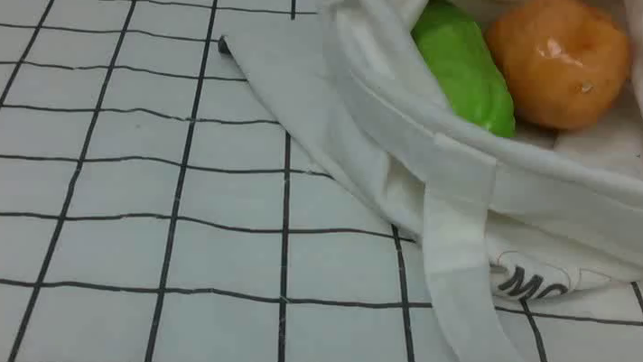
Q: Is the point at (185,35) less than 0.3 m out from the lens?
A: no
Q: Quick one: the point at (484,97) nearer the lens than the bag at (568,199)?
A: no
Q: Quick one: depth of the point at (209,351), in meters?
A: 0.297 m
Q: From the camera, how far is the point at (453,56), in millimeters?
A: 368 mm
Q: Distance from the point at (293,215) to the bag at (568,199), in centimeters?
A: 11.8 cm
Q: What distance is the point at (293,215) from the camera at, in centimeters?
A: 35.9 cm
